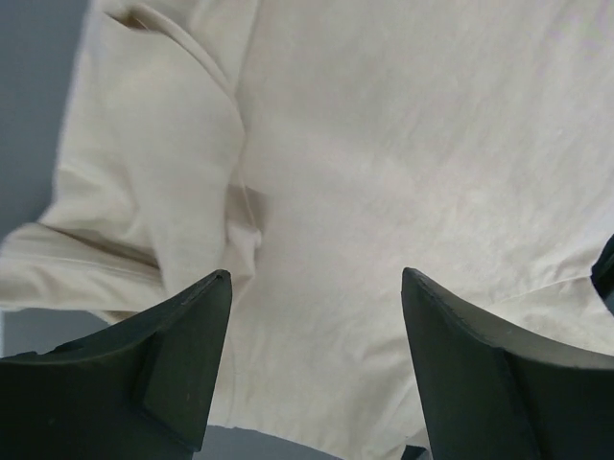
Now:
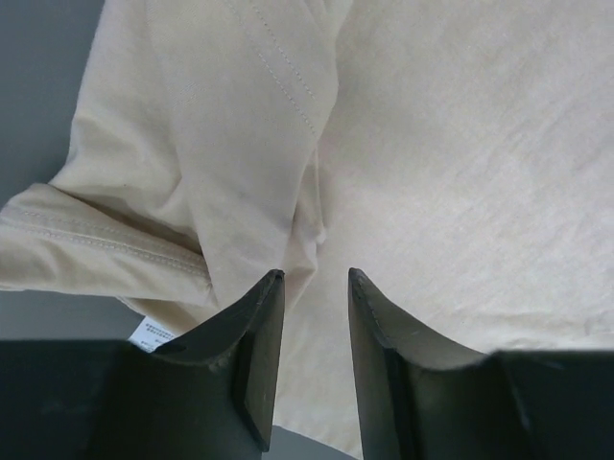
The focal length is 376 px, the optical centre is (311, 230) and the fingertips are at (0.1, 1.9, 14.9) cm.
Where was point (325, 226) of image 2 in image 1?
[259, 234]
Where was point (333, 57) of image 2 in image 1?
[233, 101]
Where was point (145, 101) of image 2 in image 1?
[107, 150]
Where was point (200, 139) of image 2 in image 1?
[146, 172]
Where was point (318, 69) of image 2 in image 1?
[222, 111]
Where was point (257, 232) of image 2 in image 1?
[200, 241]
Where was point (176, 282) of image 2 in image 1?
[140, 292]
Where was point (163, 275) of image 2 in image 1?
[129, 287]
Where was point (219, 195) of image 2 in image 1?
[165, 213]
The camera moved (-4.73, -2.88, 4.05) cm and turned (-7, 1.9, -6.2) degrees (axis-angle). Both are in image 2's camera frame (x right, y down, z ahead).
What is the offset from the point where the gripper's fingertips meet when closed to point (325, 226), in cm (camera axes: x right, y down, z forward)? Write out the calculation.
Same point in image 1: (259, 234)
Lens distortion: small
Without the rotation = (259, 234) rotated by (7, -1.9, 6.2) degrees = (248, 181)
Shift in x = 248 - 325 = -77 px
Pixels from centre = 248 - 311 = -63 px
Depth = (focal length × move right - pixels from centre × move ahead) / shift = (376 × (-4.73) - (-63) × 4.05) / (-77) = (-1778.48 - (-255.15)) / (-77) = -1523.33 / (-77) = 19.8 cm
Right of the camera = (x - centre x) × depth / focal length = (325 - 311) × 19.8 / 376 = 0.7 cm
Down from the camera = (y - centre y) × depth / focal length = (226 - 230) × 19.8 / 376 = -0.2 cm
From the fingertips = (right, down, depth) - fingertips = (0.7, -0.2, 19.8) - (0.1, 1.9, 14.9) = (0.6, -2.1, 4.9) cm
Is that point where the fingertips would close? no
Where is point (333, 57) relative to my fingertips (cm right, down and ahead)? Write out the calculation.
Same point in image 1: (233, 101)
Lens distortion: small
Without the rotation = (233, 101) rotated by (7, -1.9, 6.2) degrees = (233, 37)
Shift in x = 233 - 333 = -100 px
Pixels from centre = 233 - 311 = -78 px
Depth = (focal length × move right - pixels from centre × move ahead) / shift = (376 × (-4.73) - (-78) × 4.05) / (-100) = (-1778.48 - (-315.9)) / (-100) = -1462.58 / (-100) = 14.6 cm
Right of the camera = (x - centre x) × depth / focal length = (333 - 311) × 14.6 / 376 = 0.9 cm
Down from the camera = (y - centre y) × depth / focal length = (57 - 230) × 14.6 / 376 = -6.7 cm
From the fingertips = (right, down, depth) - fingertips = (0.9, -6.7, 14.6) - (0.1, 1.9, 14.9) = (0.8, -8.6, -0.3) cm
Is that point where the fingertips would close? no
